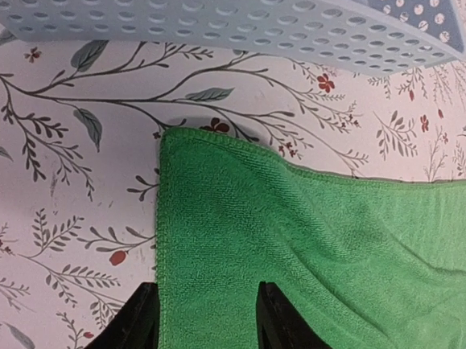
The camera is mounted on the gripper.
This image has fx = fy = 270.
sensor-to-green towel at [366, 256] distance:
18 centimeters
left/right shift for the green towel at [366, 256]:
12 centimeters to the right
